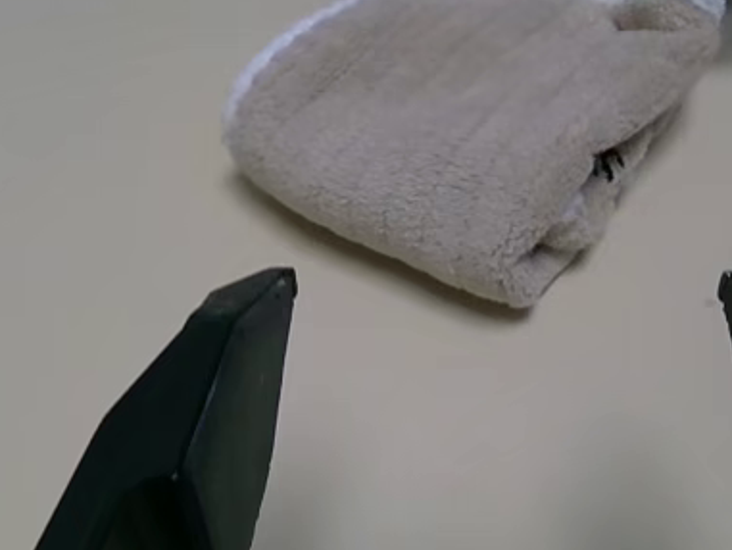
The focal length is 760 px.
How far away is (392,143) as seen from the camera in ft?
0.80

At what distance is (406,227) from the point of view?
9.10 inches

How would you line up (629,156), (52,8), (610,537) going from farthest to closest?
(52,8)
(629,156)
(610,537)

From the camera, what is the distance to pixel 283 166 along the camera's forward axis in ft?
0.84

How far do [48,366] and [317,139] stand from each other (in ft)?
0.35

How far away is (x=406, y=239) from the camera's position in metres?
0.23

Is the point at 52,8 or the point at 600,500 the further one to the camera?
the point at 52,8

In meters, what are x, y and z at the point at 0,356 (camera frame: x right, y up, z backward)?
(-0.112, -0.025, -0.246)

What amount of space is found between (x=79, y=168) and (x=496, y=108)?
6.74 inches

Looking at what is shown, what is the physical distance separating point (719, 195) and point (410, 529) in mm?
159

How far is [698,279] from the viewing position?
0.23 m

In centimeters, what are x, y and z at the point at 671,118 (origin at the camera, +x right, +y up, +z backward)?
(12.1, 6.2, -28.7)

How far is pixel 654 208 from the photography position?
0.25m

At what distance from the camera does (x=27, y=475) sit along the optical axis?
21.4 centimetres

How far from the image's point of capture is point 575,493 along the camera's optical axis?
0.616 feet

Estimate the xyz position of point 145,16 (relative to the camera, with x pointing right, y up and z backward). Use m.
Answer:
(-0.117, 0.138, -0.407)

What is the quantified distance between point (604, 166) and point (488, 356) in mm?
77

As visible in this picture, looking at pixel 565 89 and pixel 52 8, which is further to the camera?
pixel 52 8

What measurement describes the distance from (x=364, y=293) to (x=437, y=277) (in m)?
0.03

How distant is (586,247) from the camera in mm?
246

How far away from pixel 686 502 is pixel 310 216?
0.14 m

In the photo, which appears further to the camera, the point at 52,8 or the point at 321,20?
the point at 52,8

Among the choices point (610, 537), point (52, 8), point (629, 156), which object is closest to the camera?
point (610, 537)
